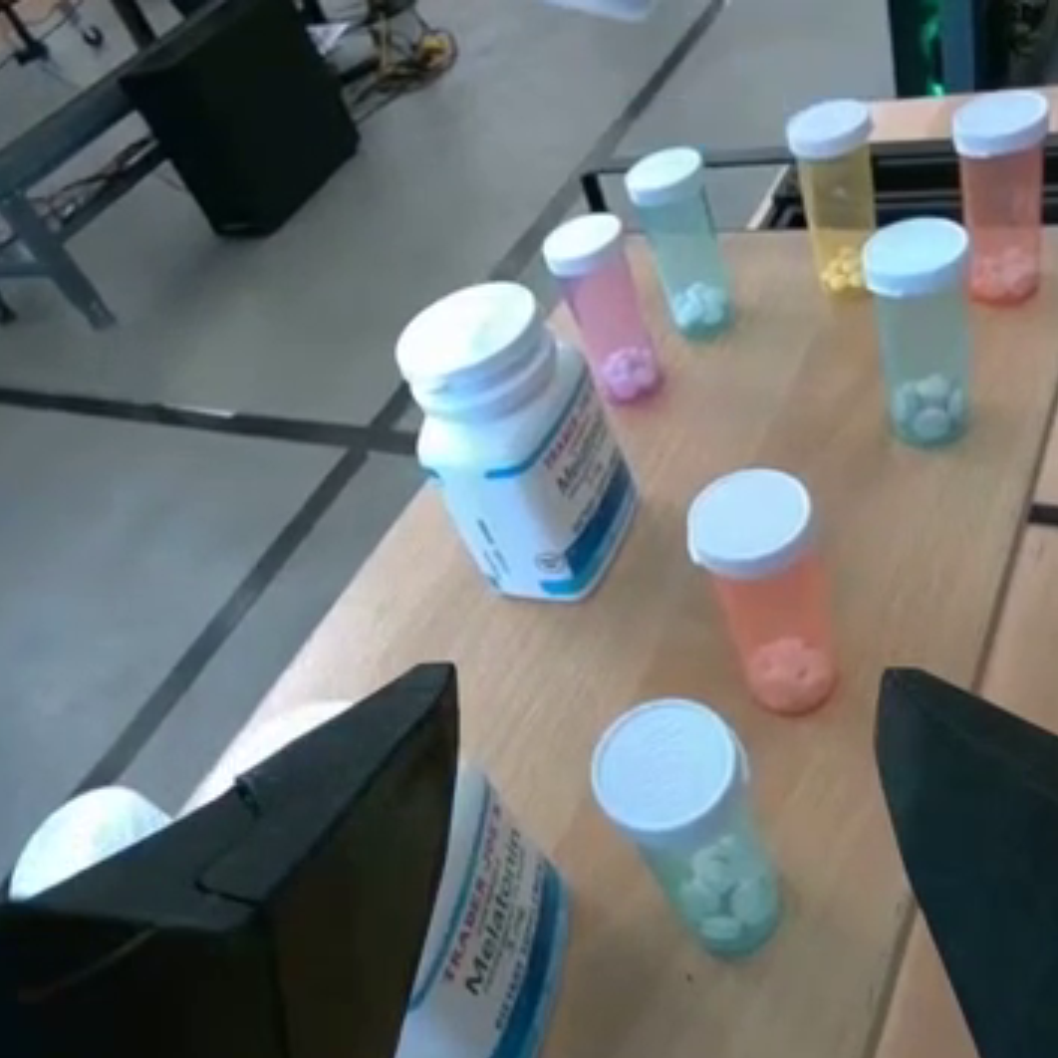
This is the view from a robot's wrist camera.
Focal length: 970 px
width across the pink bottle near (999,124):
2.3 cm
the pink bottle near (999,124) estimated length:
6.3 cm
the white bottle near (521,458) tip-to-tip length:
9.2 cm
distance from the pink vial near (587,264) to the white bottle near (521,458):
9.2 cm
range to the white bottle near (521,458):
24.8 cm
